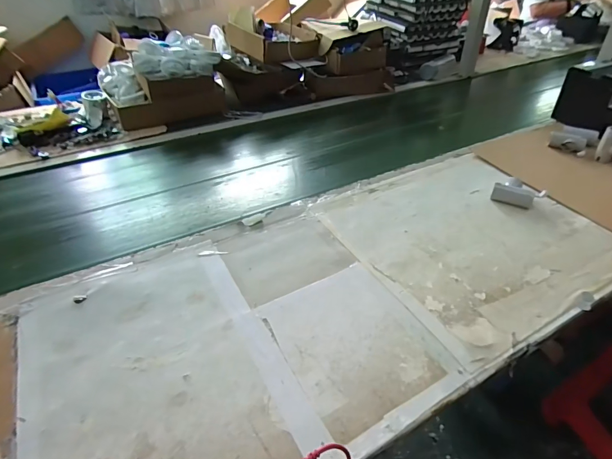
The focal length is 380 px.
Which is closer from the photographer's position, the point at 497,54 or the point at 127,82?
the point at 127,82

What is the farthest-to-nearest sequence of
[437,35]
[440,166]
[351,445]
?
[437,35] → [440,166] → [351,445]

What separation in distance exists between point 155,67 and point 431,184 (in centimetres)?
77.3

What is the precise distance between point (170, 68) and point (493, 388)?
136.0 cm

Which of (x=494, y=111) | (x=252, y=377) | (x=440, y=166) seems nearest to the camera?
(x=252, y=377)

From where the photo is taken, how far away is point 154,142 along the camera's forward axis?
3.358 feet

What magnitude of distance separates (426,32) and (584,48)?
891 millimetres

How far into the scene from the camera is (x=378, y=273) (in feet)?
2.008

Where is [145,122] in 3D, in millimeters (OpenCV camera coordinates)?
(-443, -294, 1060)

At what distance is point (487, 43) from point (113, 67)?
1525 millimetres

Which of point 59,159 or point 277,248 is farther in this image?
point 59,159

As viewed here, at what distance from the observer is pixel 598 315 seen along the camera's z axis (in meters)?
1.100

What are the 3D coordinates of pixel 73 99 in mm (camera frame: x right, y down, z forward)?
(-717, -402, 1188)

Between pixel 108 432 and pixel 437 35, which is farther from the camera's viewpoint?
pixel 437 35

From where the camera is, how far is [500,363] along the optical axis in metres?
0.486

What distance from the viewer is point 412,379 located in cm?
47.1

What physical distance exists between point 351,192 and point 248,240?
0.252 m

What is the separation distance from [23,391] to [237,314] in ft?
0.878

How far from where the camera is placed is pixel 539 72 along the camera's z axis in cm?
183.8

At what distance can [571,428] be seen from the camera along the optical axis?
1121 millimetres

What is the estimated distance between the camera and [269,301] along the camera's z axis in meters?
0.568

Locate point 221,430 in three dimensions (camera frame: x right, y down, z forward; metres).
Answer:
(-0.093, 0.223, 0.427)

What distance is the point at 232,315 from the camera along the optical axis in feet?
1.802
